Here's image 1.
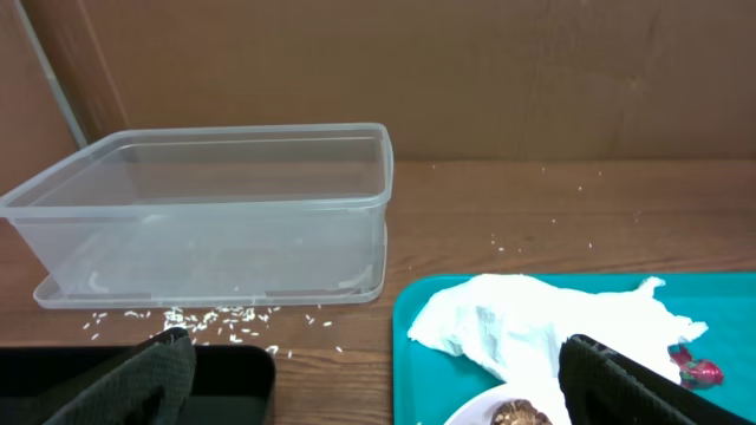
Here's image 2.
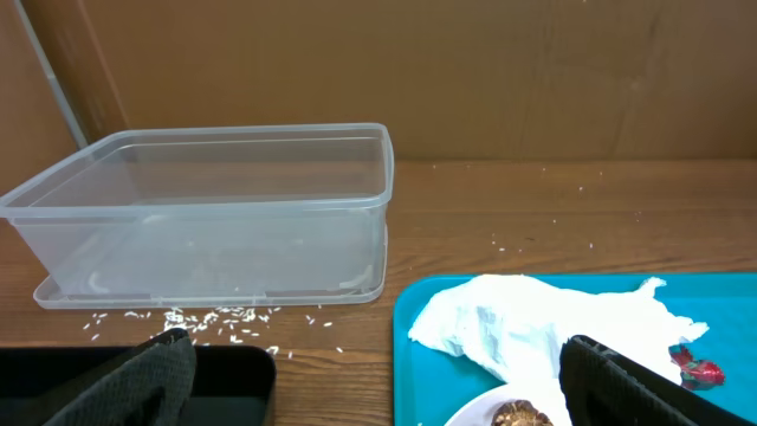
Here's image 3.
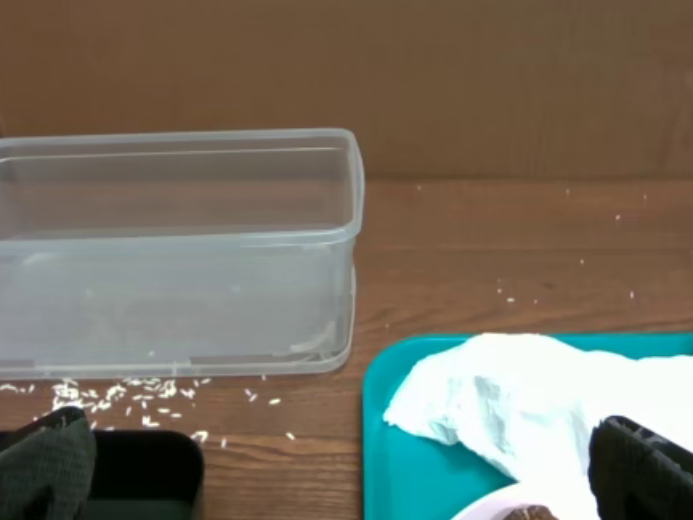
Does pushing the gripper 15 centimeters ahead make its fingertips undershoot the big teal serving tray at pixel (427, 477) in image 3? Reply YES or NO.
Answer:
NO
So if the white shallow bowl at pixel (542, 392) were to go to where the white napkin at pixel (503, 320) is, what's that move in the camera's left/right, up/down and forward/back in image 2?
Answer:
2 centimeters to the left, then 4 centimeters up, then 2 centimeters forward
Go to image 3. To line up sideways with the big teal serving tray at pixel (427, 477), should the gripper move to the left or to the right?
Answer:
right
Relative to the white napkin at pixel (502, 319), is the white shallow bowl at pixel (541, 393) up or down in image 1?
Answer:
down
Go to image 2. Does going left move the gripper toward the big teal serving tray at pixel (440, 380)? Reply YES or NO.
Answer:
NO
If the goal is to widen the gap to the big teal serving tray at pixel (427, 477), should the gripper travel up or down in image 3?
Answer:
up
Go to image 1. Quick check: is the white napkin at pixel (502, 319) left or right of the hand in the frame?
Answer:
right
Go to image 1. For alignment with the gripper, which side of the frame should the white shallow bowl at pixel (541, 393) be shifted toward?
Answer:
left
